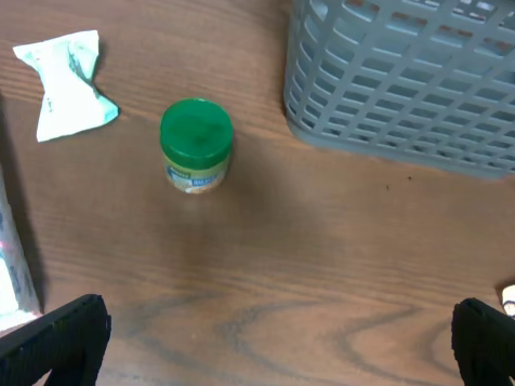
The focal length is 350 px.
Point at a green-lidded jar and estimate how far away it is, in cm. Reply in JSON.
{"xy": [196, 121], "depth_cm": 32.2}
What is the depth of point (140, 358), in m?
0.308
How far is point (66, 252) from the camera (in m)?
0.328
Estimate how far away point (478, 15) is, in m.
0.242
